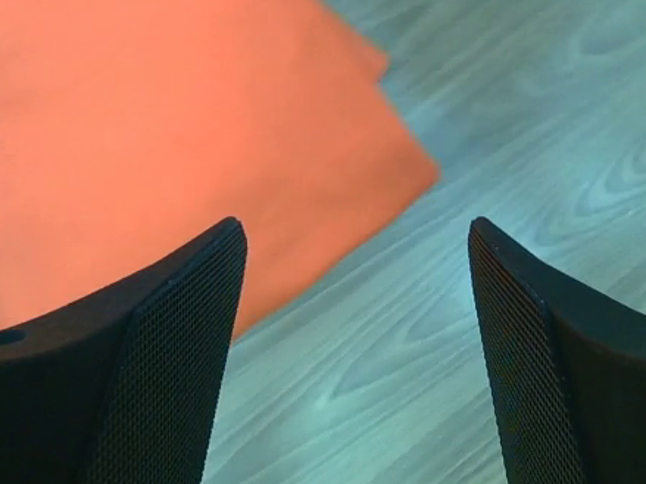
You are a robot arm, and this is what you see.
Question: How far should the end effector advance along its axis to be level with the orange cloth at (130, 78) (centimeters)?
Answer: Approx. 10.6 cm.

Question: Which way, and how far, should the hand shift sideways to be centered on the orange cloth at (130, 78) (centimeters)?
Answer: Left by 10.3 cm.

